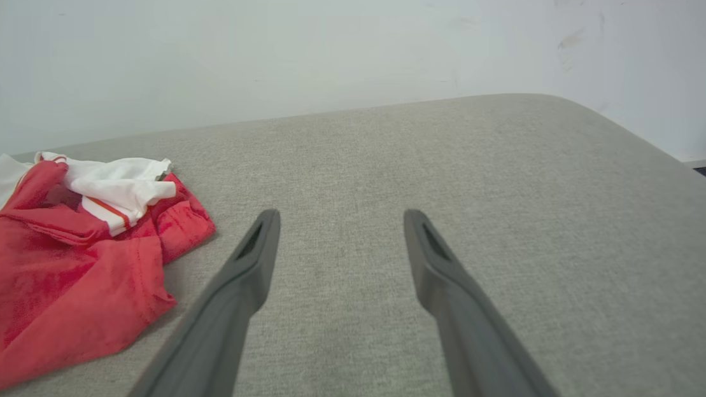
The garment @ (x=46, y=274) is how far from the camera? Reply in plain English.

About 174 mm from the camera.

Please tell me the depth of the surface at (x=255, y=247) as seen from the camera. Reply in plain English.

Close to 88 mm.

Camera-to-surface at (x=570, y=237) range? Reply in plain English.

About 213 mm.

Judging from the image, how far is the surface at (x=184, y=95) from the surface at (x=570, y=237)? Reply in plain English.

Roughly 606 mm.

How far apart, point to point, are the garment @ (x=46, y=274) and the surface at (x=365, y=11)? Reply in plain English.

About 522 mm.

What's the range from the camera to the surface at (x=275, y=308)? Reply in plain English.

Approximately 179 mm.

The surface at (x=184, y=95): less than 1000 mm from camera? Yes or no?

Yes.

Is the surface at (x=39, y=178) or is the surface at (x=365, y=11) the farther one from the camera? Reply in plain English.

Farther: the surface at (x=365, y=11)

